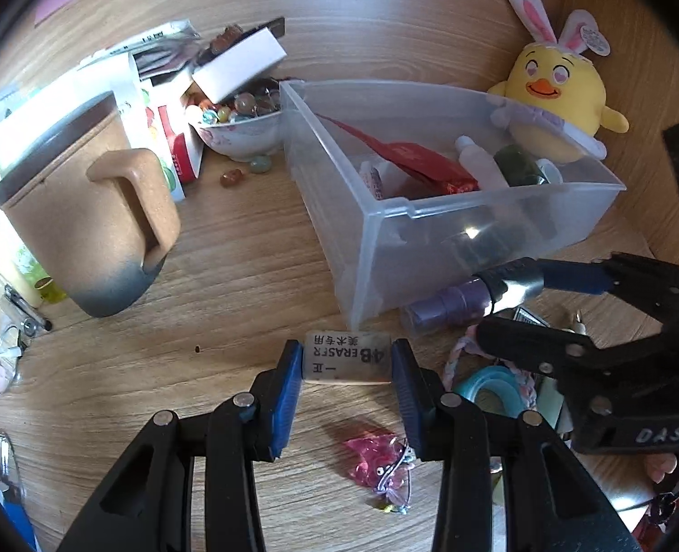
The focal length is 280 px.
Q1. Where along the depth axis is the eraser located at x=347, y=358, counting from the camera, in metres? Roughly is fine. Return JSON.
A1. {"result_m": 0.12}

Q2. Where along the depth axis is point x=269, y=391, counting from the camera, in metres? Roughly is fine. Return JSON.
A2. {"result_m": 0.08}

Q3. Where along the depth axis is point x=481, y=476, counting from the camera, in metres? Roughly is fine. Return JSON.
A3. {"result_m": 0.04}

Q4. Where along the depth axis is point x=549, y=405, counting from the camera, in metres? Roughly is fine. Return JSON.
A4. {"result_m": 0.10}

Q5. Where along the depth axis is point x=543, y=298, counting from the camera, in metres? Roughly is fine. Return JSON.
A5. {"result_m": 0.15}

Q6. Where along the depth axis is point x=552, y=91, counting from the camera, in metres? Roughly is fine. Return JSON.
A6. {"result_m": 0.20}

